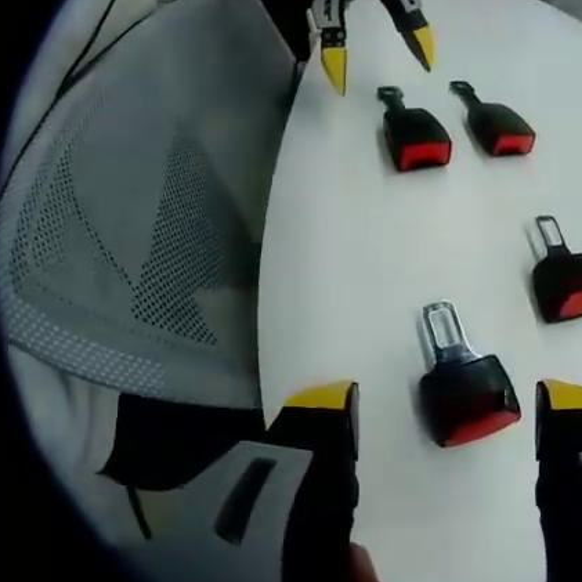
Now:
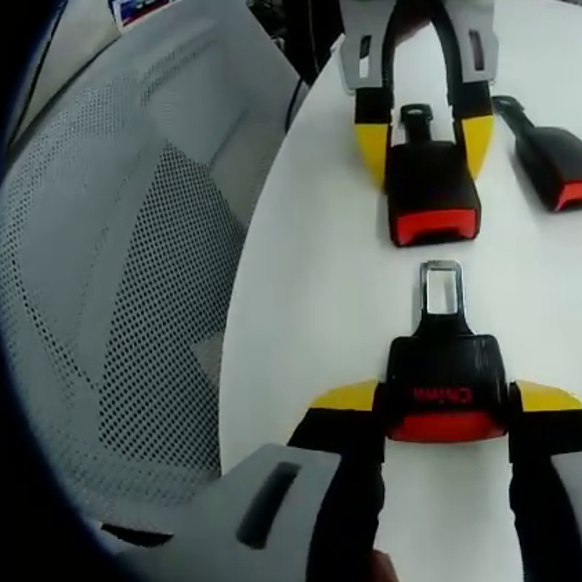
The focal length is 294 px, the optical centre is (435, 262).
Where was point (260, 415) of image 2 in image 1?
[298, 279]
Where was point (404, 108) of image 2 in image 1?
[380, 89]
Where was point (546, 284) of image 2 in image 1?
[487, 196]
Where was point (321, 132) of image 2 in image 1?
[322, 102]
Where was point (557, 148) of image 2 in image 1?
[495, 115]
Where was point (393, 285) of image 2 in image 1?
[389, 194]
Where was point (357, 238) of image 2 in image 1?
[362, 168]
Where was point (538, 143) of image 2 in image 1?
[482, 113]
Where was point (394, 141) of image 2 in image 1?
[380, 110]
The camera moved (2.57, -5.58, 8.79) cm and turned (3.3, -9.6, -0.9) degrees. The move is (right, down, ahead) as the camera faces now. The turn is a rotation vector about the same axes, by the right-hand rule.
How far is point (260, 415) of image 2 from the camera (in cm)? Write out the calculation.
In image 1: (298, 279)
Lens distortion: too large to triangulate
Depth by eye ~ 11.5 cm
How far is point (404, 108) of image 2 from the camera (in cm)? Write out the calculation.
In image 1: (380, 89)
Lens distortion: too large to triangulate
Depth by eye ~ 24.8 cm
